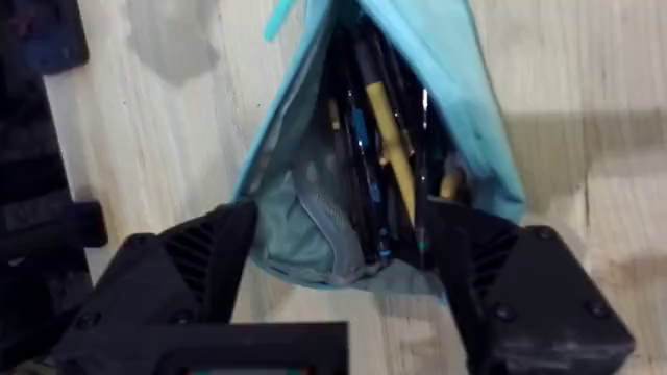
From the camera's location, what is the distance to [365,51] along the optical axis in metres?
0.215

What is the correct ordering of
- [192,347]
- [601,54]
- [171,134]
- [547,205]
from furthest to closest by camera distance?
[171,134]
[547,205]
[601,54]
[192,347]

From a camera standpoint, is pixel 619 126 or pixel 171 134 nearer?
pixel 619 126

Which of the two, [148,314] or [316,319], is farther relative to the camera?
[316,319]

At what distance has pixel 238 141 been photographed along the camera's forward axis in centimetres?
30.1

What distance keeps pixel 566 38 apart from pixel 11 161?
1978mm

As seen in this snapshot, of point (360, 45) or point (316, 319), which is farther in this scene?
point (316, 319)

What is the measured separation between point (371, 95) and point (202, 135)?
0.162m

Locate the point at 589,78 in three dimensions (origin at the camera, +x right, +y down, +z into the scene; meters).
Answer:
(0.138, -0.057, 0.208)

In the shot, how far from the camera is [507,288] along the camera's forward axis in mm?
120

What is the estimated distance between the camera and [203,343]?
0.100 metres

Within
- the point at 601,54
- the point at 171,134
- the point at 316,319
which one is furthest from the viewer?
the point at 171,134

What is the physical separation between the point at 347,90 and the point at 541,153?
12.0cm

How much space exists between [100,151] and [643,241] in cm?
42.7

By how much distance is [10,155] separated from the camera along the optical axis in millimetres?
1724

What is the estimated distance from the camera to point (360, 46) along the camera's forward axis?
0.708 ft

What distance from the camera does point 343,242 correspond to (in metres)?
0.230

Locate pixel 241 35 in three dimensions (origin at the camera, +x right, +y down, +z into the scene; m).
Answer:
(-0.072, -0.110, 0.285)

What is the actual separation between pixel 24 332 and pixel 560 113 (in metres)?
2.251

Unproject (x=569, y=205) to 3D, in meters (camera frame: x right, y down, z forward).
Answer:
(0.135, 0.014, 0.222)

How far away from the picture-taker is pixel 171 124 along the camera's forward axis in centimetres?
32.4

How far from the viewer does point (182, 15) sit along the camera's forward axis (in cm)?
30.1

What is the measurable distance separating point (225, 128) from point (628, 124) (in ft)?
0.871
